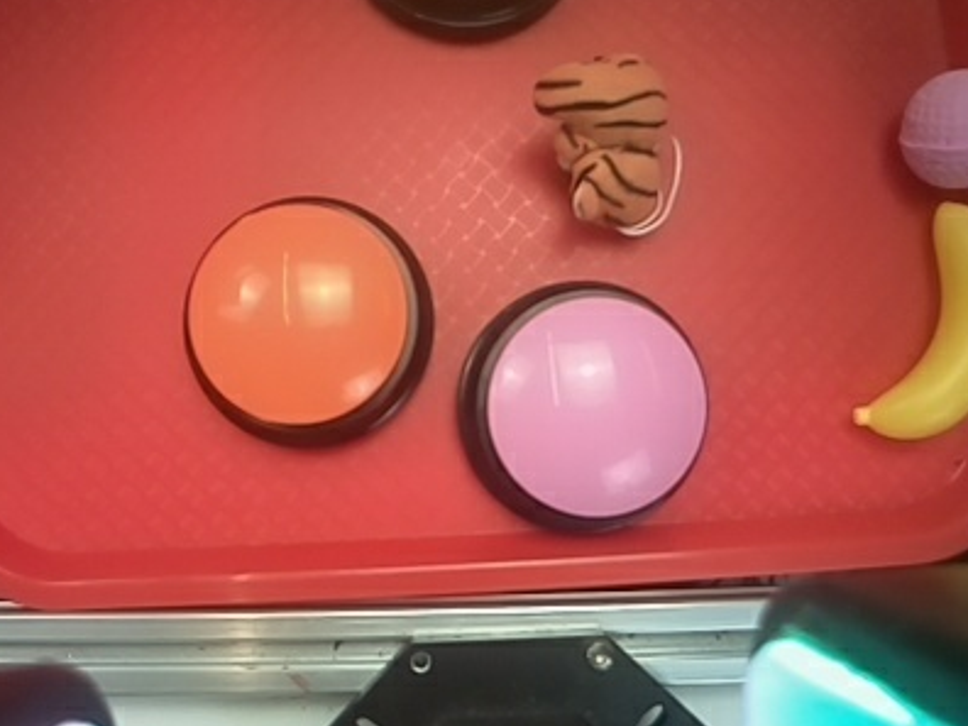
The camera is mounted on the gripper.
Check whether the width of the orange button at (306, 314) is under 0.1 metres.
yes
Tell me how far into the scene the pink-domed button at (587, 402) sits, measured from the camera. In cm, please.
approximately 25.8 centimetres
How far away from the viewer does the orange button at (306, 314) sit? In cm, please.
approximately 26.0 centimetres
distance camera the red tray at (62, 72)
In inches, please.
approximately 11.6 inches
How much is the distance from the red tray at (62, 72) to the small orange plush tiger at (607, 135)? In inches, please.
approximately 8.0 inches
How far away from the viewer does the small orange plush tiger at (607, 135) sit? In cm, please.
approximately 25.6 centimetres
